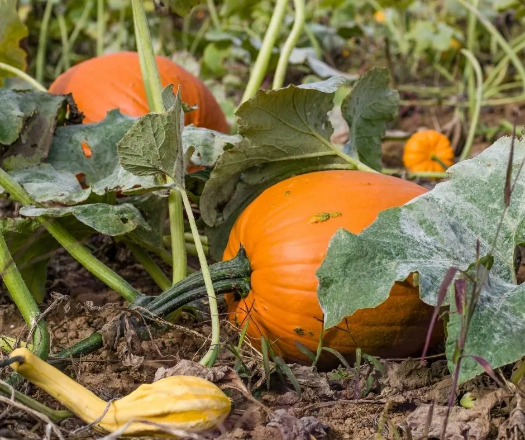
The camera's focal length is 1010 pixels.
How long is the leaf stem near (208,283), as best you can tell? Use meters.
I'd put the leaf stem near (208,283) at 0.188m.

How long is the large pumpkin leaf near (271,149) from one end to the other? Use meters.
0.242m.

Let me know the depth of the large pumpkin leaf near (271,149). Use meters.
Its depth is about 1.237m.

What's the distance to the leaf stem near (208,283) from the camera position? Use meters.
Roughly 1.070m.

